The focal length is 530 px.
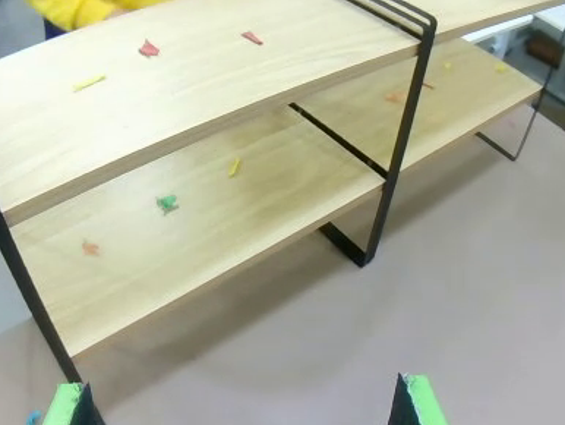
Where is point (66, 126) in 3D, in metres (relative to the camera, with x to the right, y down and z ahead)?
(-0.152, -0.063, 0.354)

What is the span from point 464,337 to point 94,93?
1.750ft

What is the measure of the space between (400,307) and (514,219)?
28.4 cm

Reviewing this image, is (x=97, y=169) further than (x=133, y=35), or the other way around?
(x=133, y=35)

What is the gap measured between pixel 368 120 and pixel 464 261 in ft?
0.823

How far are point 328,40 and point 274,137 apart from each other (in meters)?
0.206

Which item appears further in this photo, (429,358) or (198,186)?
(429,358)

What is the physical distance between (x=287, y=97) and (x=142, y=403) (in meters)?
0.378

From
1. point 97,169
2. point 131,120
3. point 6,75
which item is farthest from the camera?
point 6,75

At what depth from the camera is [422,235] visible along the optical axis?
77.4 cm

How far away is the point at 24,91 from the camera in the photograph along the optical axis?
0.383 m

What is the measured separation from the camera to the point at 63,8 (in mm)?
712

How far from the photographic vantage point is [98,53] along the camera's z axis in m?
0.426

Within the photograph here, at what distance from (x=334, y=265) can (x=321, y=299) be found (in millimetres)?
60

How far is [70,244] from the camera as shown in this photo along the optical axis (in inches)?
20.25

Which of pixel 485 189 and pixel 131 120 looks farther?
pixel 485 189

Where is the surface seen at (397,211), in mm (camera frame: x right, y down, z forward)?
(176, -2, 801)

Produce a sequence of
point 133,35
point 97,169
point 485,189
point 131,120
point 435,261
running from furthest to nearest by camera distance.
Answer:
point 485,189 > point 435,261 > point 133,35 > point 131,120 > point 97,169

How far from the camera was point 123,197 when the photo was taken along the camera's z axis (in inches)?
22.28

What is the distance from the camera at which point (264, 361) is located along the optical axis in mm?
614

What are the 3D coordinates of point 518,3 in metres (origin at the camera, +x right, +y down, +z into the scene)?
(0.301, -0.264, 0.592)

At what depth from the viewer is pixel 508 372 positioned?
0.622 m

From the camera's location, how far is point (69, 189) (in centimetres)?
32.0
